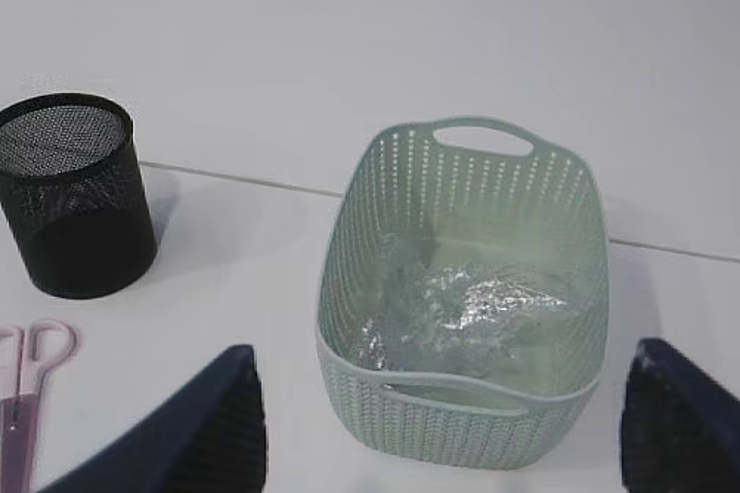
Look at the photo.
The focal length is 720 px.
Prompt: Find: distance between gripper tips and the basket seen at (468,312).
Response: I'd put it at 315 mm.

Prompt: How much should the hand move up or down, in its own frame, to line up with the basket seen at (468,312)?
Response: Go 162 mm down.

